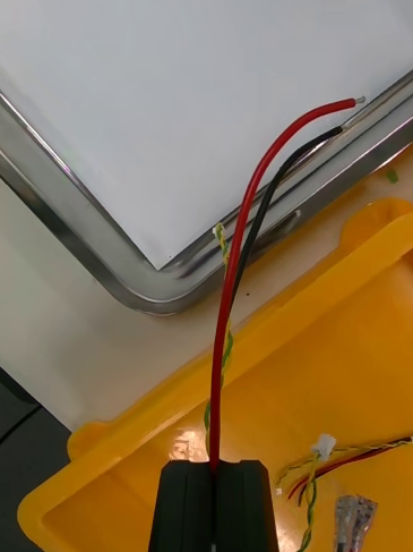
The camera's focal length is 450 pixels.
What's the length of the vector from point (101, 42) to the tray seen at (77, 202)? Give it in inches.
Answer: 3.5 inches
What's the camera's distance to point (101, 42)? Give it in inches.
Answer: 9.3 inches
How far into the scene is point (200, 358), counting from the camera? Give it in inches.
Answer: 11.4 inches
Which lies at a shorter distance from the camera: point (323, 22) or the tray seen at (77, 202)?
Answer: Point (323, 22)
What is the distance between the camera and point (217, 44)? Give it in inches.
Answer: 9.1 inches
Work out whether point (25, 463) or point (350, 120) is the more distant one.
Answer: Point (25, 463)
What's the z-distance of point (401, 185) from the camera? Give it in inches.
Answer: 10.0 inches
